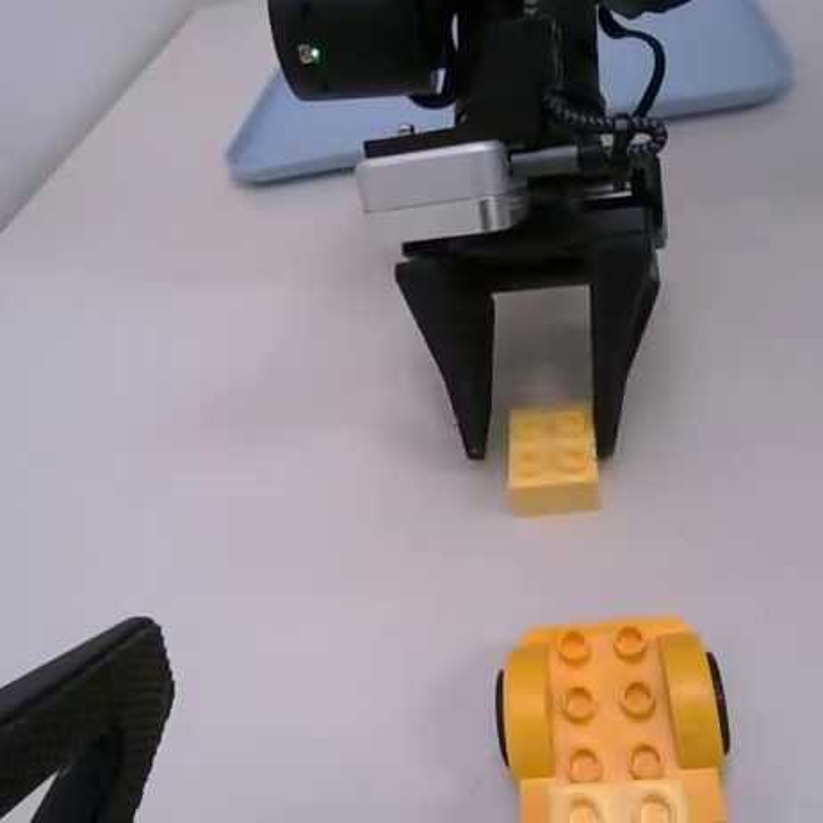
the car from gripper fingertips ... 11.0 cm
